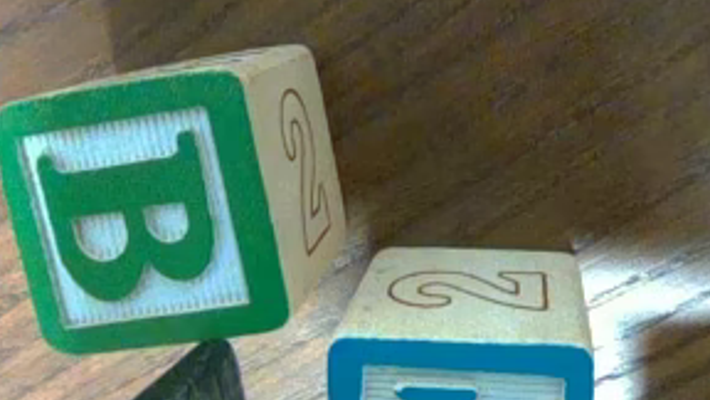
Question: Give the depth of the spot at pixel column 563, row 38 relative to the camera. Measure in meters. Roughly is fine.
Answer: 0.11 m

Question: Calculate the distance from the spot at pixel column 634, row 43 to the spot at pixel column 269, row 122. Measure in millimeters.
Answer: 51 mm

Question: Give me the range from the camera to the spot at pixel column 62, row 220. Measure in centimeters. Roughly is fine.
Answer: 9 cm

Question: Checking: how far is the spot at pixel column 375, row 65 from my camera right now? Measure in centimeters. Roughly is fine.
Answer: 11 cm

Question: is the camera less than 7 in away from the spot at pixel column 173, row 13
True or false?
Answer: true

